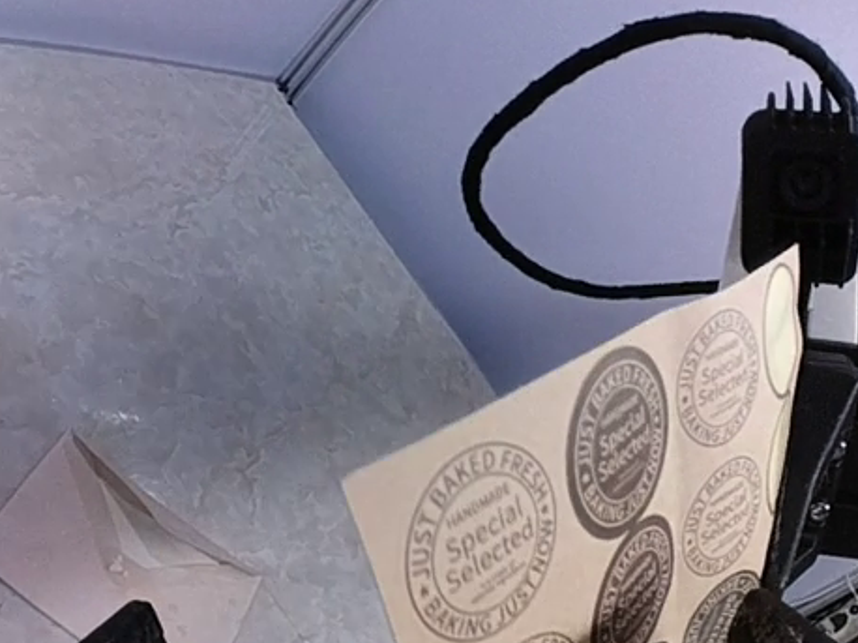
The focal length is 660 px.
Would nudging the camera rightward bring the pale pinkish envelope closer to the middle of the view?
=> no
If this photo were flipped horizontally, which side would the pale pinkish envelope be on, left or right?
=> right
